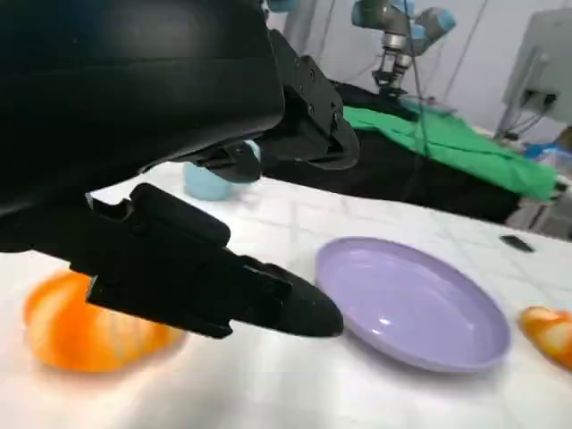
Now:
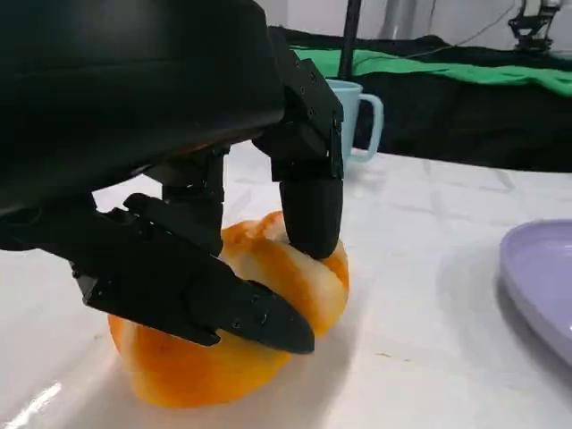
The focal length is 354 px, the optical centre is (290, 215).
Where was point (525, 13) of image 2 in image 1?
[383, 69]
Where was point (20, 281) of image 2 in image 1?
out of view
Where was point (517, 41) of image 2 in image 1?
[378, 88]
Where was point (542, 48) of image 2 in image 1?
[396, 95]
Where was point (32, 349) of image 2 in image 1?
[6, 317]
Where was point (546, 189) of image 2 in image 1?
[369, 213]
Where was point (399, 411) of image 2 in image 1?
[244, 341]
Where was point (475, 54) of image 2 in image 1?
[347, 94]
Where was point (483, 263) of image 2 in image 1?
[312, 263]
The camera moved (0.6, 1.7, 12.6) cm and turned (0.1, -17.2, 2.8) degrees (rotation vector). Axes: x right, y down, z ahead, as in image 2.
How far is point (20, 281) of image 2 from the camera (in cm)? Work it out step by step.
Match in image 1: out of view, so can't triangulate
Depth by eye ≈ 20.3 cm
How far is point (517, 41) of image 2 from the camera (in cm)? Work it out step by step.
Match in image 1: (378, 88)
Lens distortion: small
Corrected for the turn = (378, 88) rotated by (-0.1, 17.2, -2.8) degrees = (496, 65)
Parallax in y = 65 - 41 = 24 px
Pixels from centre = 65 - 215 = -150 px
Depth = (focal length × move down - pixels from centre × move ahead) / parallax = (354 × 1.7 - (-150) × 12.6) / 24 = (601.8 - (-1890)) / 24 = 2491.8 / 24 = 103.8 cm
